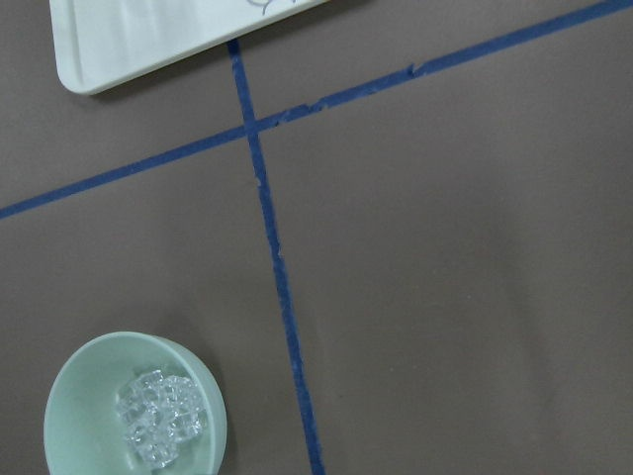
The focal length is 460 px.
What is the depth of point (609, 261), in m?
0.282
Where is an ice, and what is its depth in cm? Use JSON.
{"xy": [159, 408], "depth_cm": 35.5}
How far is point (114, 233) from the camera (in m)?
0.392
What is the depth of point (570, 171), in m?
0.293
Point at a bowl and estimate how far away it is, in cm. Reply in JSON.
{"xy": [84, 442], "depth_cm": 34.4}
